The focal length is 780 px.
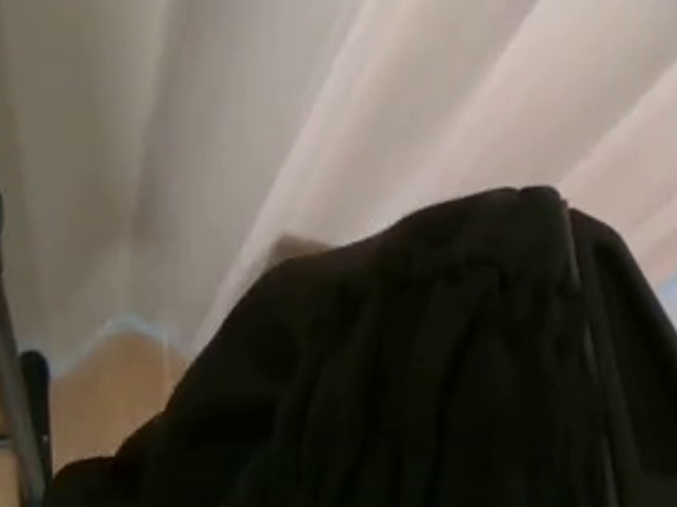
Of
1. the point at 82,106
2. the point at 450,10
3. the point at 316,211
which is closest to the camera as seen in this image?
the point at 450,10

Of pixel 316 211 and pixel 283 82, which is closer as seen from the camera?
pixel 283 82

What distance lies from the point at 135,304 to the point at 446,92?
0.641 m

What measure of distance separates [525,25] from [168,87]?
0.332 meters

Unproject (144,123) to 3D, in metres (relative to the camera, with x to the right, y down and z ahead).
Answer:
(-0.186, -0.129, 0.811)

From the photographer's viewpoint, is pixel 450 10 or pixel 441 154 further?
pixel 441 154

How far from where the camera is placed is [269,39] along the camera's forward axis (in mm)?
656

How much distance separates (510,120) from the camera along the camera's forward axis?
0.798 m

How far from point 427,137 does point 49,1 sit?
0.363 metres

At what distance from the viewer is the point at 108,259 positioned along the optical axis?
1067mm

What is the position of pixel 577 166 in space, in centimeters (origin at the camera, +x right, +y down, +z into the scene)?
(28.9, -10.7, 90.2)

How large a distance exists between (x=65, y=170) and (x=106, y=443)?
50.5cm

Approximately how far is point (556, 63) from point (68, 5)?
416mm

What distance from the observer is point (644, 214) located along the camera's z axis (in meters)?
1.055

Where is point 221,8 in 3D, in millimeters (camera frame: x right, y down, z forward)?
(-90, -197, 648)

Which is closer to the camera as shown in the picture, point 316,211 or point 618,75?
point 618,75

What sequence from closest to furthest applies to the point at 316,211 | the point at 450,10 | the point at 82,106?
the point at 450,10
the point at 82,106
the point at 316,211

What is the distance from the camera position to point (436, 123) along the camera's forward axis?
78.2 cm

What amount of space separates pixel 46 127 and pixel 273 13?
263mm

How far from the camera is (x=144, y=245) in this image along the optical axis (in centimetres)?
102.3

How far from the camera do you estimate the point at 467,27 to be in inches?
25.77

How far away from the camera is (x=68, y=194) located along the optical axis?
88.7 cm

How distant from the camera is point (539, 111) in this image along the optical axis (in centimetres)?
78.3
